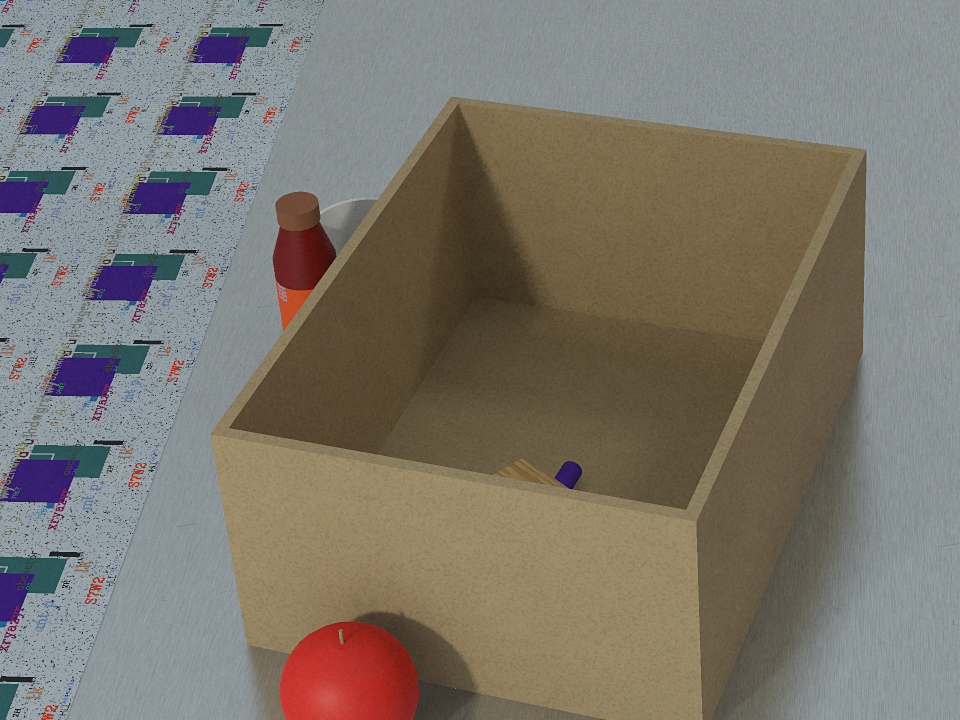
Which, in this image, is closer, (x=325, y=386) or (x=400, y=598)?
(x=400, y=598)

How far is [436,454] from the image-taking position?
1.734m

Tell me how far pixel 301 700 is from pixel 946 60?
92.7 centimetres

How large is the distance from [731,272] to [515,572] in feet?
1.295

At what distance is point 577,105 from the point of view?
2.099m

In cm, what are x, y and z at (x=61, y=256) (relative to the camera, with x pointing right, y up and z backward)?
(-51.9, 12.8, -312.6)

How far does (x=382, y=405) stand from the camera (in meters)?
1.734

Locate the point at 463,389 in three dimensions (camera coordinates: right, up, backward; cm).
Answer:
(-1.2, -2.1, -179.1)

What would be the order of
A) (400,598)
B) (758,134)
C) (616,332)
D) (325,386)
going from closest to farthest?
1. (400,598)
2. (325,386)
3. (616,332)
4. (758,134)

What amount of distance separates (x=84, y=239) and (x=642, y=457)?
5.170ft

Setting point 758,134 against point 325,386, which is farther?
point 758,134

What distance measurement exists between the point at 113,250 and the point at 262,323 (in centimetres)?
128.7

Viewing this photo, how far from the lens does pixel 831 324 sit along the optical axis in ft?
5.490

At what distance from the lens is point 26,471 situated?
2784 millimetres

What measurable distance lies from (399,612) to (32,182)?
186.1cm

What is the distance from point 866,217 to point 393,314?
0.418 m

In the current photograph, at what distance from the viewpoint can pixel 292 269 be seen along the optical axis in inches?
68.97

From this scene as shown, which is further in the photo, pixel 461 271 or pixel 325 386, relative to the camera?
pixel 461 271

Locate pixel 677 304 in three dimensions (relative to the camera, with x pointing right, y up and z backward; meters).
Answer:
(0.142, 0.040, -1.819)

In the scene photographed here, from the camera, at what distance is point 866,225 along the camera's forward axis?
1925 millimetres

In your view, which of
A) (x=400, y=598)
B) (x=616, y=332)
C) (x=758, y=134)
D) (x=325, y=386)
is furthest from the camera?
(x=758, y=134)

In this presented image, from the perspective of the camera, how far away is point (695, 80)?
2117 millimetres

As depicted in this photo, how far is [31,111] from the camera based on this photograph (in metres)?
3.419
